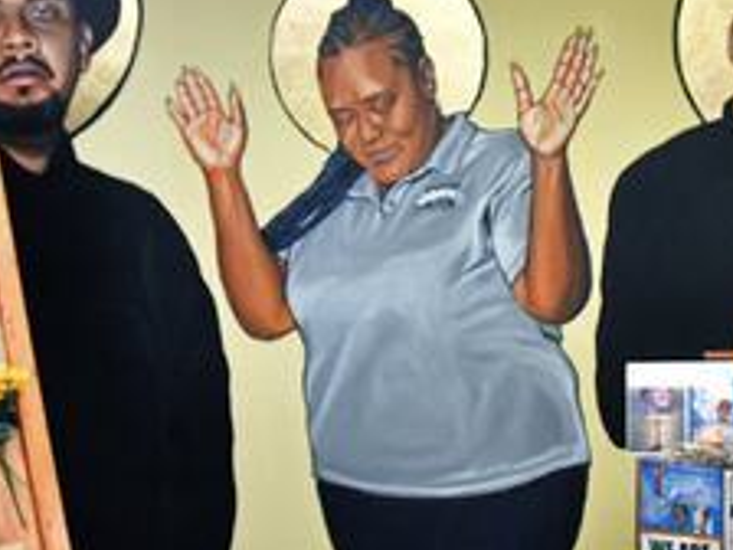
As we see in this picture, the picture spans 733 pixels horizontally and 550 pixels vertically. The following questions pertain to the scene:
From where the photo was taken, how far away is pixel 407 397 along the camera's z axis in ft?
10.0

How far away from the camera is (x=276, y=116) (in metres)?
3.14

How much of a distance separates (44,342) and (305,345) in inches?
30.4

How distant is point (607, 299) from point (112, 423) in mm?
1513

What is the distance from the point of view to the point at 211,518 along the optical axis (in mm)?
3136

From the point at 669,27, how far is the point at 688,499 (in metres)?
1.48

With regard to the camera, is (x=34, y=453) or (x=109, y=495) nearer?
(x=34, y=453)

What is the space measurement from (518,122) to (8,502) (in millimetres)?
1696

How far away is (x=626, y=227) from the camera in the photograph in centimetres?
301

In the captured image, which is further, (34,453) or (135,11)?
(135,11)

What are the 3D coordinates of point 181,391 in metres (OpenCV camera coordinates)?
(-0.54, 0.35, 3.16)

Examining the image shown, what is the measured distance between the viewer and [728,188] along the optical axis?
9.76ft

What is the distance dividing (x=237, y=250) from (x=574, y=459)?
3.84ft

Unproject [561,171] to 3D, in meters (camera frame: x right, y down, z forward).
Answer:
(0.57, -0.29, 3.04)

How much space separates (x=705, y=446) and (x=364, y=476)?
1.21 m

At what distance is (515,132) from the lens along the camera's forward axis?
10.0 ft

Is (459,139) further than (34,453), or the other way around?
(459,139)

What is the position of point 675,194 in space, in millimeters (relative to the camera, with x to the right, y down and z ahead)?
(904, -233, 2993)

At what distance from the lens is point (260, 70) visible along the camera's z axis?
315 centimetres

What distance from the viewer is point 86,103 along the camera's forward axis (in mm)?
3206

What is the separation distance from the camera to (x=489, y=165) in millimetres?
3057
